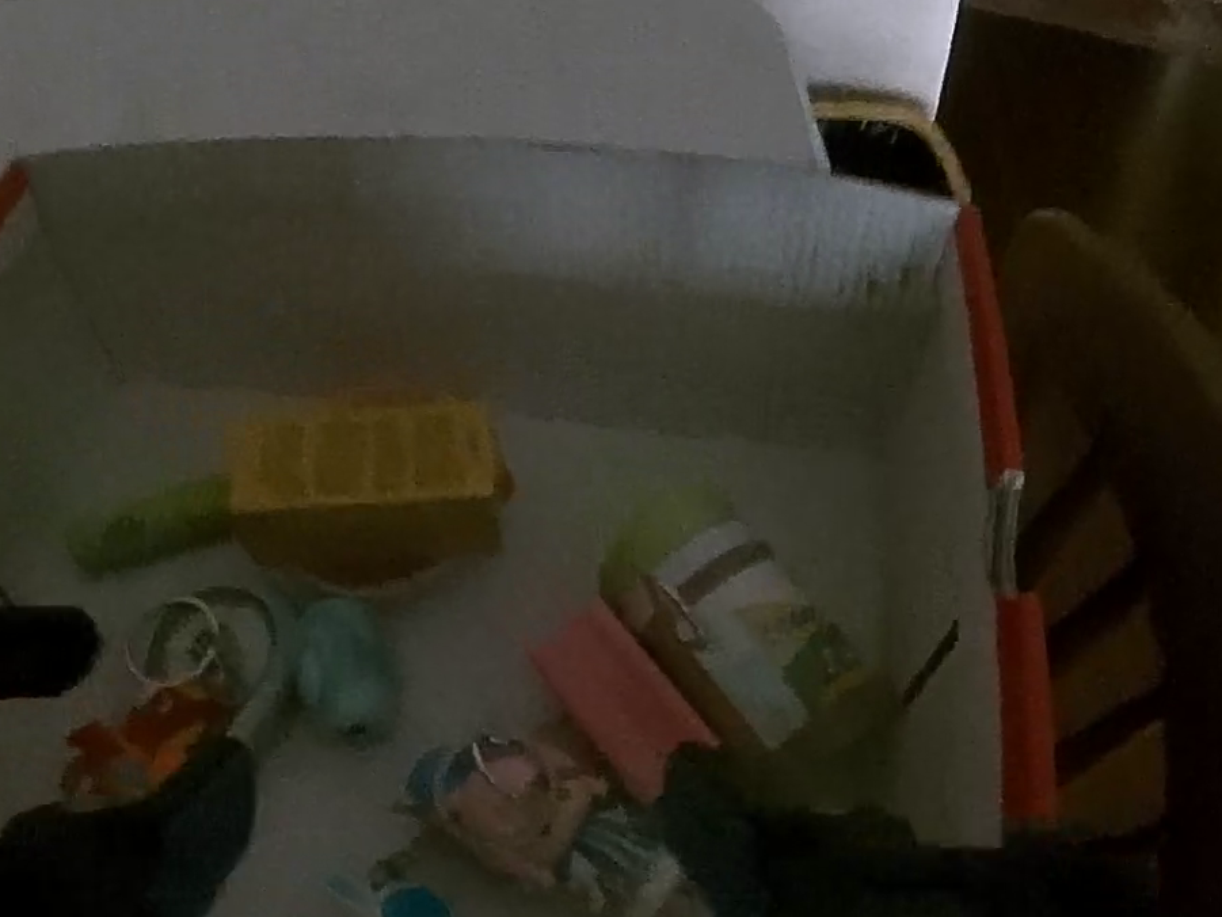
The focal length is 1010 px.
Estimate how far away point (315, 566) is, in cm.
27.1
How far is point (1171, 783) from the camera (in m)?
0.26
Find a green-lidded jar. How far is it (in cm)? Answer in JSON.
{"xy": [705, 594], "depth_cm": 23.6}
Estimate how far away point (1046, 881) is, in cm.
7.6
